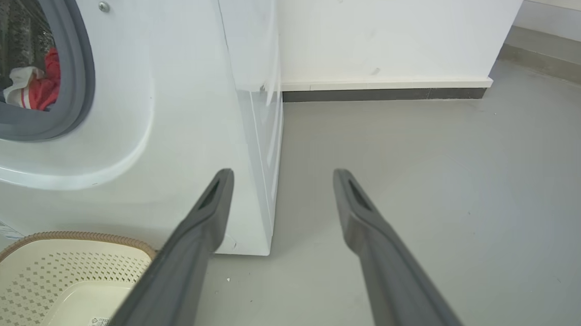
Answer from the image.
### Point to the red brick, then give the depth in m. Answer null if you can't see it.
null

### How far back from the lens is the spot at pixel (312, 279)? I need it in m. A rough figure will do. Leave out the unit.
0.49

### Am I right that the spot at pixel (47, 172) is closer to the camera than the spot at pixel (53, 2), or not?
no

### Point to the white wall, then give the depth in m. Answer null if you can't see it.
(389, 31), 0.76 metres

